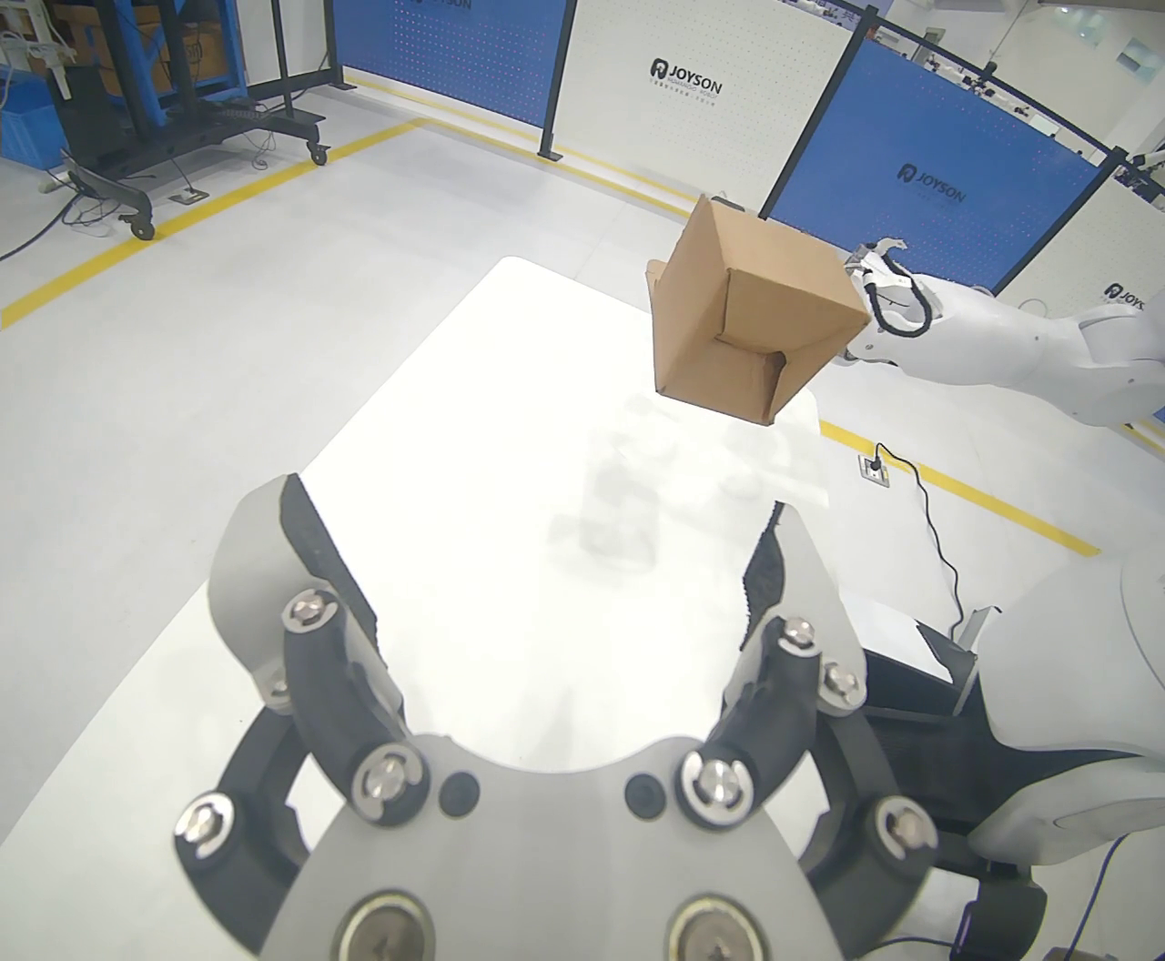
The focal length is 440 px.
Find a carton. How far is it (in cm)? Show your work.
Pixel: (746, 319)
Opposite edges: (711, 410), (785, 226)
Size in pixels = √((785 − 711)² + (410 − 226)²) = 198 px
True size ≈ 10.6 cm
Distance = focal length × true size ÷ size in pixels = 440 × 10.6 ÷ 198 = 23.6 cm
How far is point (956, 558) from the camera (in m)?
1.487
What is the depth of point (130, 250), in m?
1.409
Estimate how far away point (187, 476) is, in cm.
100.7
